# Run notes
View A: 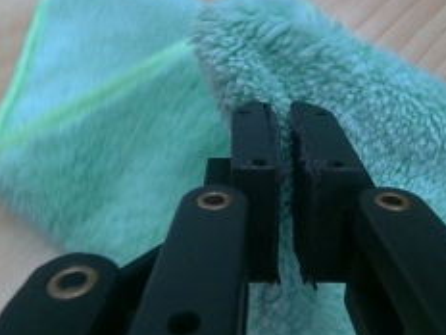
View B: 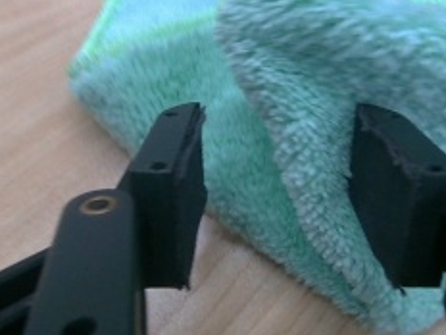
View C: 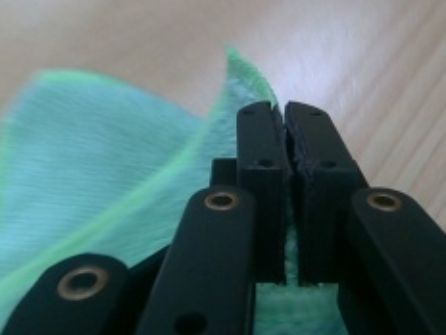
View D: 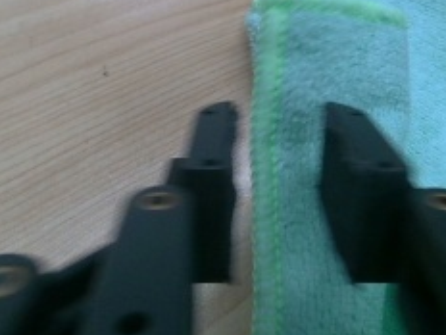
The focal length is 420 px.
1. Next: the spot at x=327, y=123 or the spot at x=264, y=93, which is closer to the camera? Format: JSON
{"estimate": "spot at x=327, y=123"}
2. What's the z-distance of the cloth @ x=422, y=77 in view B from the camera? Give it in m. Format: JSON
{"estimate_m": 0.093}
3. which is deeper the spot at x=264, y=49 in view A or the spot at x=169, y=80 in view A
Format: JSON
{"estimate": "spot at x=169, y=80 in view A"}
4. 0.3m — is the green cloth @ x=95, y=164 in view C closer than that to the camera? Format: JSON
{"estimate": true}
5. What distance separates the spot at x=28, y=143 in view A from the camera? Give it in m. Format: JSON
{"estimate_m": 0.150}
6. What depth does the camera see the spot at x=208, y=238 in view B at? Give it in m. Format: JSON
{"estimate_m": 0.135}
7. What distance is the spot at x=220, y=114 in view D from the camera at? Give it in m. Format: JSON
{"estimate_m": 0.110}
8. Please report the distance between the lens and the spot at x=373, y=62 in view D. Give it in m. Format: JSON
{"estimate_m": 0.151}
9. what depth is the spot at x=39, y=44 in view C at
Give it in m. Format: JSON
{"estimate_m": 0.192}
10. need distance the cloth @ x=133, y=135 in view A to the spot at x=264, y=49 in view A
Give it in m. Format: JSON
{"estimate_m": 0.060}
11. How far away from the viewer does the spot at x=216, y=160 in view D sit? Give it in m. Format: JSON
{"estimate_m": 0.086}
